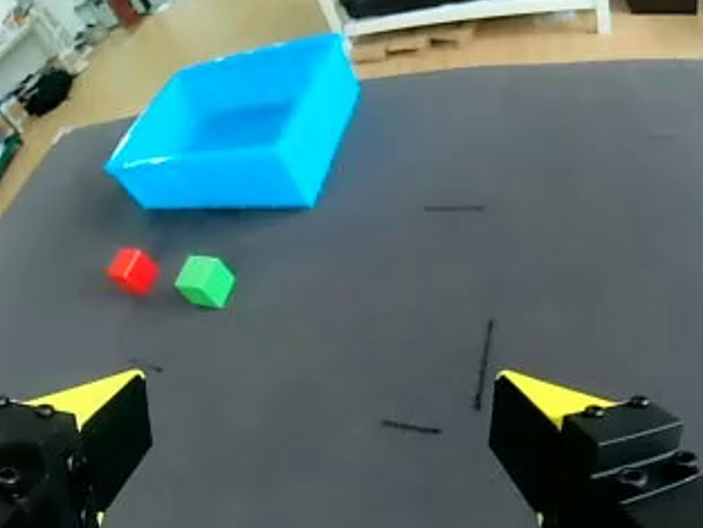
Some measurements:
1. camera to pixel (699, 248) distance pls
0.25m
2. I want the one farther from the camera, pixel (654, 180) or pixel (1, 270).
pixel (1, 270)
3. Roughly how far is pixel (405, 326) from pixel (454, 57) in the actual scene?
1.63m
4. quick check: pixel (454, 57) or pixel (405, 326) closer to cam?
pixel (405, 326)
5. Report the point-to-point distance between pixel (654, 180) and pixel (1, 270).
0.78m
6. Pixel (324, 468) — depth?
0.27m
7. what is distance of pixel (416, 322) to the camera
0.31m
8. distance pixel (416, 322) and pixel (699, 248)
0.20m
